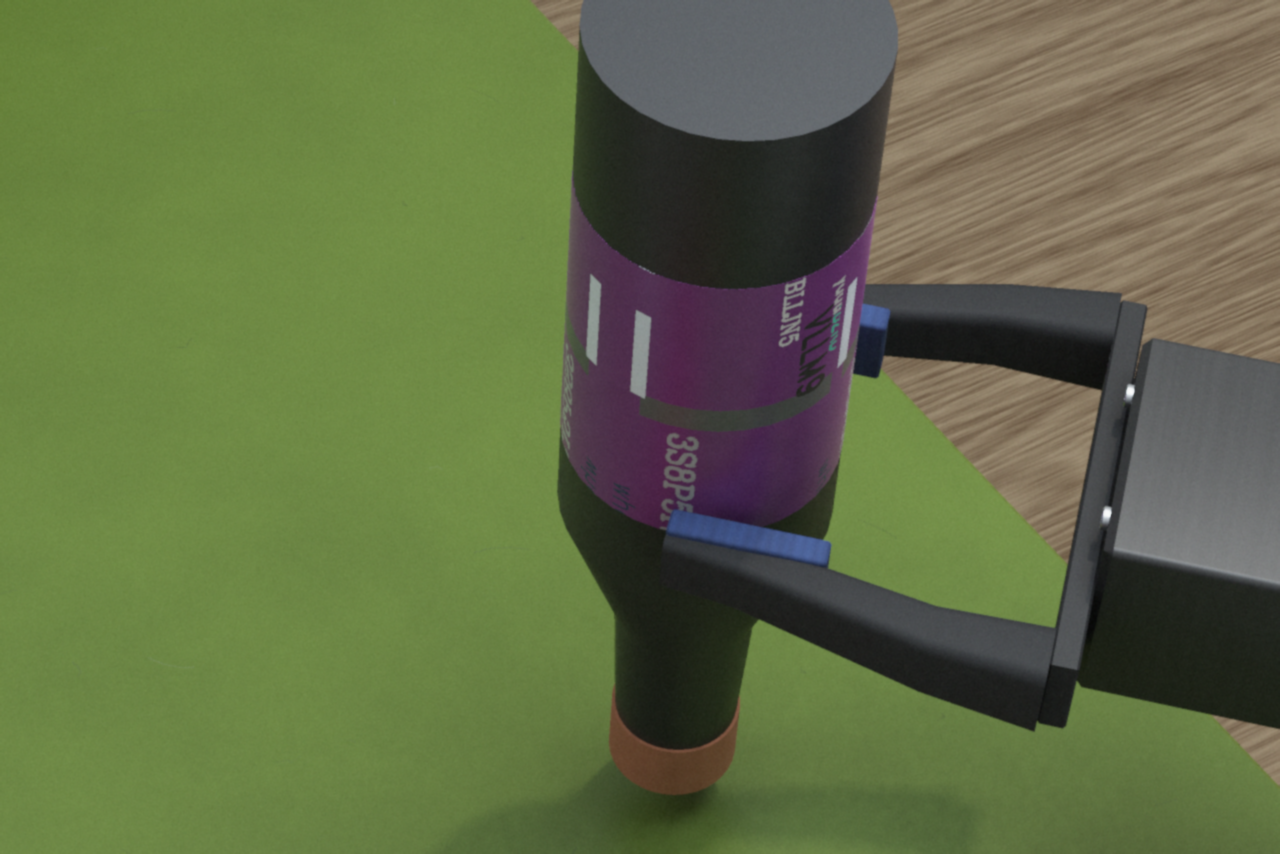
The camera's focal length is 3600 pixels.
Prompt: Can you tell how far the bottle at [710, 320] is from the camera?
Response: 27.3 inches

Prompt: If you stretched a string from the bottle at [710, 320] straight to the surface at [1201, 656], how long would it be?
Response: 5.0 inches

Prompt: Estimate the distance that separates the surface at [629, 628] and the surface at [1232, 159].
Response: 51.5 inches

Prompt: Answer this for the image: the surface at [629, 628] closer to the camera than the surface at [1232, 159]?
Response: yep

